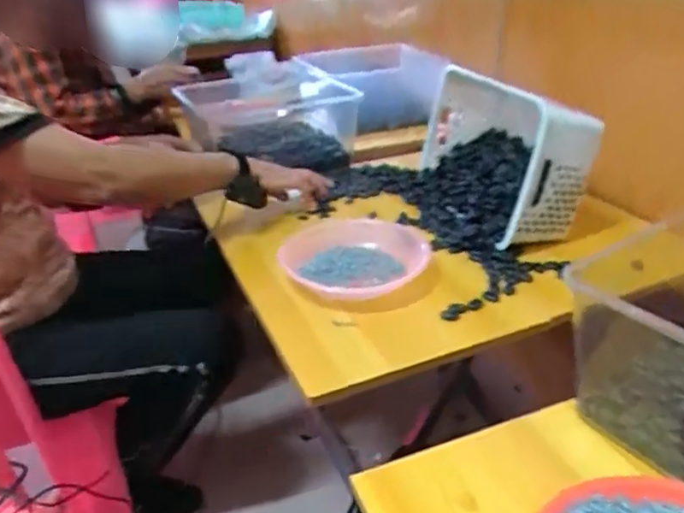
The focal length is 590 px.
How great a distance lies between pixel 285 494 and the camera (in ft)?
3.573

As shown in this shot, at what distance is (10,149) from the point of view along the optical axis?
67.8 cm

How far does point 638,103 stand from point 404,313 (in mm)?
426

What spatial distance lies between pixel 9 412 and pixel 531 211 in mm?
713

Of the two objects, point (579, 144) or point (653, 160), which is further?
point (653, 160)

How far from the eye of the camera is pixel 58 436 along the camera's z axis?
870mm

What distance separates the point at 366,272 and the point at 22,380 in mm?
469

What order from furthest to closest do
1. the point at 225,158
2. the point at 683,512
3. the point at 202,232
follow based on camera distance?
1. the point at 202,232
2. the point at 225,158
3. the point at 683,512

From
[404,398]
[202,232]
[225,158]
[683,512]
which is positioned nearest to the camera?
[683,512]

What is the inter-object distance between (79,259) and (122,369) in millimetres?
282

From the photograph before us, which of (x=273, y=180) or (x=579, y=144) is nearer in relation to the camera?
(x=579, y=144)

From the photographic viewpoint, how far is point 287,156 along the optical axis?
1176 mm

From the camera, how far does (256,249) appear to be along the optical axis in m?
0.897

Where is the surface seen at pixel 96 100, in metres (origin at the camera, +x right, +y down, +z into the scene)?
(-0.595, -0.378, 1.440)

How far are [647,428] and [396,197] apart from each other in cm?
60.2

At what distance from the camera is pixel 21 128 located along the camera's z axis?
26.59 inches

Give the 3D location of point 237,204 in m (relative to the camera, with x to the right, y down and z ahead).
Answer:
(-0.161, -0.080, 0.910)

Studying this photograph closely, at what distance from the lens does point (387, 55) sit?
128.4 cm

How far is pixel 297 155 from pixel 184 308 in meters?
0.409

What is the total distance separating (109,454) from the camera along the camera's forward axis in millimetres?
929

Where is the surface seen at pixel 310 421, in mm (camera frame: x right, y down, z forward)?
(-64, 337, 1208)

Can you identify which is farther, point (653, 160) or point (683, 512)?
point (653, 160)

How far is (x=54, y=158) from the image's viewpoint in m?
0.722
